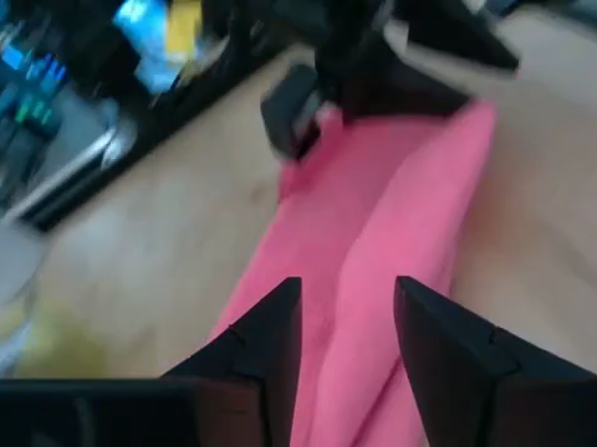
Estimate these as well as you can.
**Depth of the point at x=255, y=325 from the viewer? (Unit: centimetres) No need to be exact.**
Roughly 8 centimetres.

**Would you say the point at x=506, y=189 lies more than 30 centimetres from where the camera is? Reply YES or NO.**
NO

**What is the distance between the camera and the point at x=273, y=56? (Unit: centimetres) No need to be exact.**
Approximately 51 centimetres.

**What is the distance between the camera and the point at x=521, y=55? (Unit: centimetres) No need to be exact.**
The depth is 28 centimetres.

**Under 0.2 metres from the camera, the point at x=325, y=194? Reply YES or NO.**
NO

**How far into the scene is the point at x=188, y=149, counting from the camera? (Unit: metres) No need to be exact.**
About 0.49 metres from the camera.

